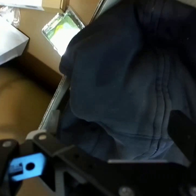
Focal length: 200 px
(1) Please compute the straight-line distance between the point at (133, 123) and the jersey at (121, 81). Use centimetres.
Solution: 5.8
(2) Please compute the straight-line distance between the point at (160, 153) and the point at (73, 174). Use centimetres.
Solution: 22.7
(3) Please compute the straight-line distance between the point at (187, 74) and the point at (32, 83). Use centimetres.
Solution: 39.5
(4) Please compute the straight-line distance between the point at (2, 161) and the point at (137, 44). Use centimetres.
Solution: 25.8
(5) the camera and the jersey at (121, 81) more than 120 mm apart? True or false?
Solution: true
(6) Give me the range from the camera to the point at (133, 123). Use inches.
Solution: 10.7
